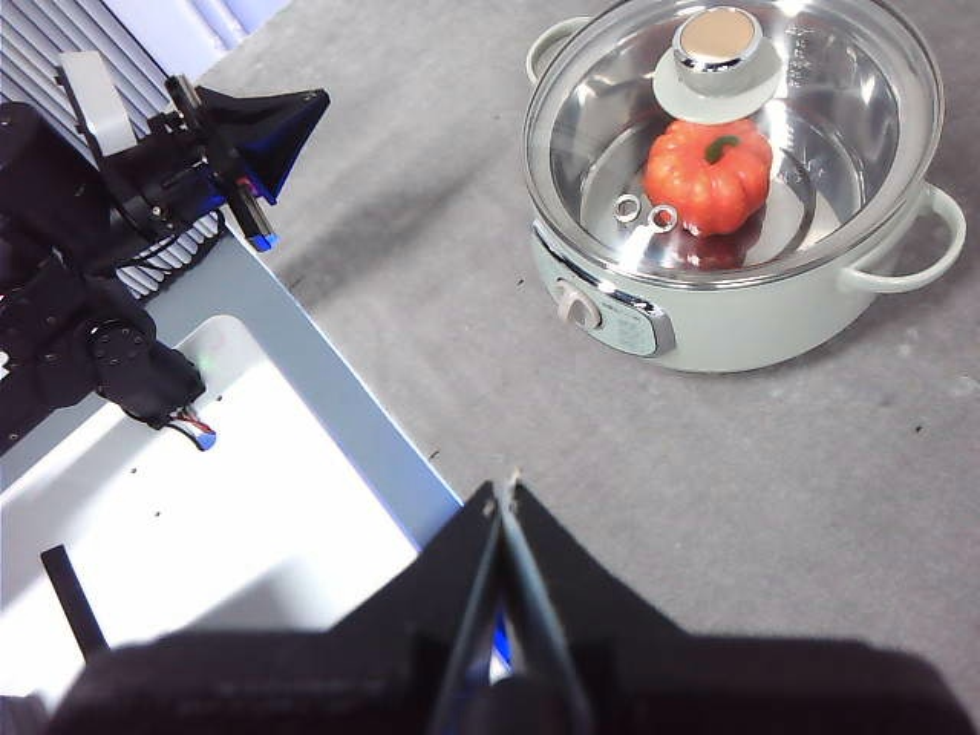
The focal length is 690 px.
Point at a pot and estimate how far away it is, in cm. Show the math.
Pixel: (764, 307)
Edges: (527, 186), (937, 186)
Size in the image = 937 − 527 = 410 px
Physical size ≈ 23.0 cm
Distance from the camera = focal length × physical size ÷ size in the image = 690 × 23.0 ÷ 410 = 38.7 cm
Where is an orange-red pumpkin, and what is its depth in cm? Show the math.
Pixel: (709, 170)
Edges: (640, 180), (769, 180)
Size in the image = 769 − 640 = 129 px
Physical size ≈ 8.2 cm
Distance from the camera = focal length × physical size ÷ size in the image = 690 × 8.2 ÷ 129 = 43.9 cm
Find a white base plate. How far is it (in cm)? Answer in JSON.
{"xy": [184, 504], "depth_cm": 56.0}
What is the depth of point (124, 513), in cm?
57.1
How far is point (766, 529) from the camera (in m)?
0.44
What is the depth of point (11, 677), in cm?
53.6
